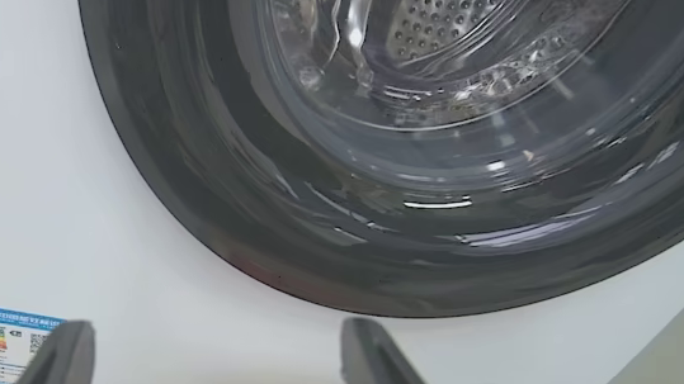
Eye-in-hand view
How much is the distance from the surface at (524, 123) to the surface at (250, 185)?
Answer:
Estimated: 20.6 centimetres.
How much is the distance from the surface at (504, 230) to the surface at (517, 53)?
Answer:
Estimated: 12.5 centimetres.
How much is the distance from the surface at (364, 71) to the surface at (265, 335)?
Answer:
Estimated: 23.1 centimetres.
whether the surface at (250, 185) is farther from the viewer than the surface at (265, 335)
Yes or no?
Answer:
no
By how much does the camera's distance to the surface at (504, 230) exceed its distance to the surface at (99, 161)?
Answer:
It's 7.3 centimetres deeper.
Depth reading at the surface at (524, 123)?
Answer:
It's about 48.3 centimetres away.
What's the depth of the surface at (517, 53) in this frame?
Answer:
47.1 centimetres or so.
